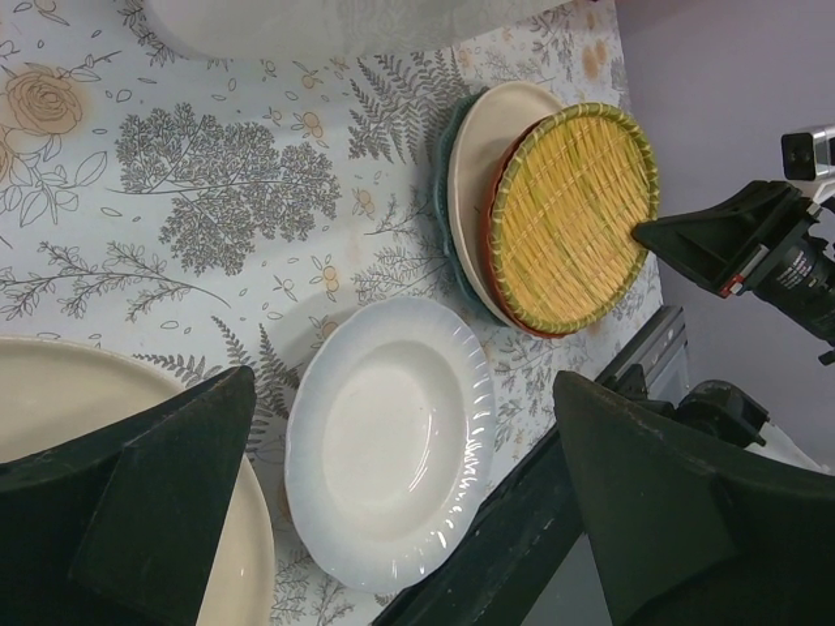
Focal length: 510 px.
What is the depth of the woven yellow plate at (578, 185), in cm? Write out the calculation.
True size ≈ 17.7 cm
Edges: (543, 332), (601, 104)
Apparent size = sqrt((601 - 543)^2 + (332 - 104)^2) = 235 px
Depth = focal length * true size / apparent size = 510 * 17.7 / 235 = 38.4 cm
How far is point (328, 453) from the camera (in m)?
0.308
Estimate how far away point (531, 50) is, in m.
0.508
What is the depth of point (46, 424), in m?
0.180
